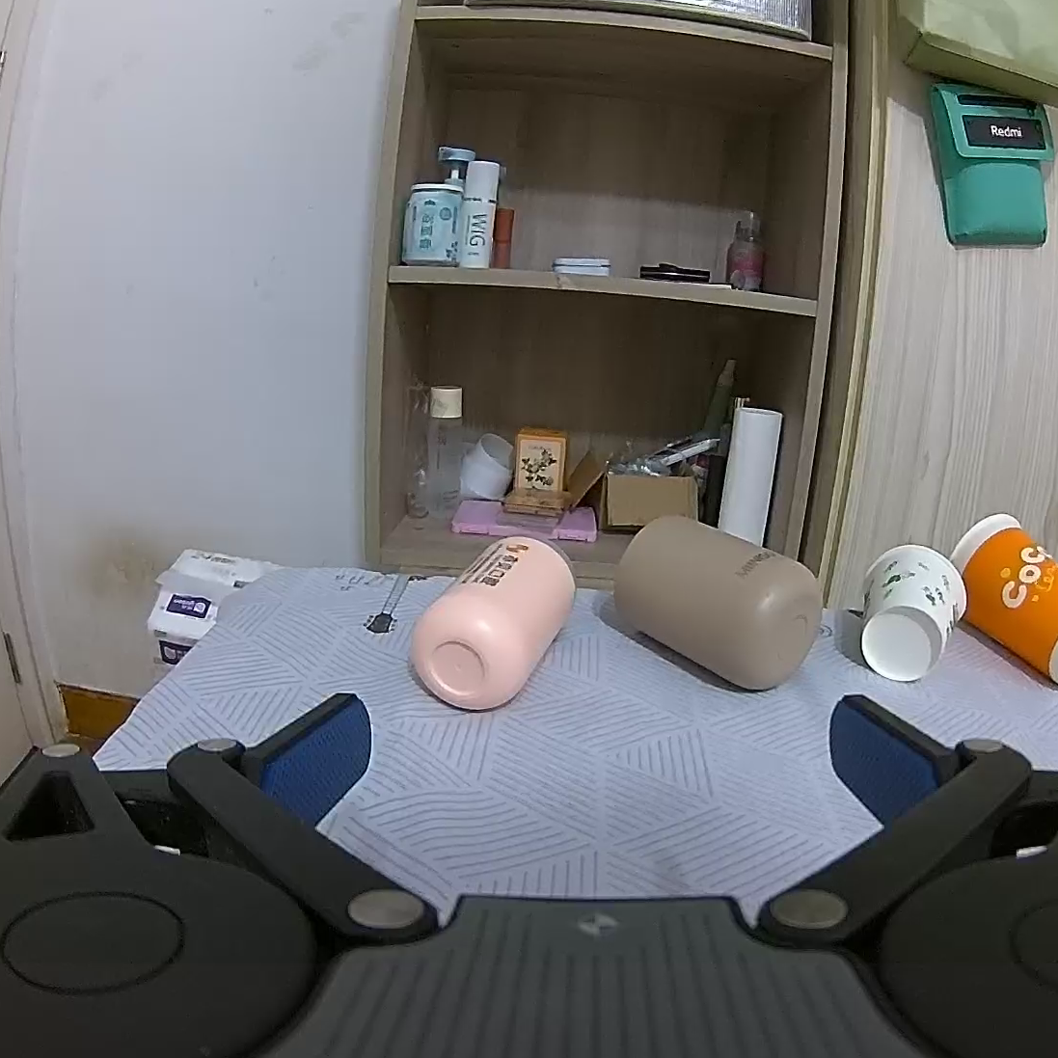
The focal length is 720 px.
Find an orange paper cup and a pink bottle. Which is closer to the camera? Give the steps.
Orange paper cup: at (1030, 605), depth ≈ 41.8 cm
Pink bottle: at (484, 636), depth ≈ 32.2 cm
Comparison: 32.2 < 41.8
Answer: pink bottle
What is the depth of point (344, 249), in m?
0.997
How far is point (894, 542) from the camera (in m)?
0.729
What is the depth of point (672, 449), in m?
0.977
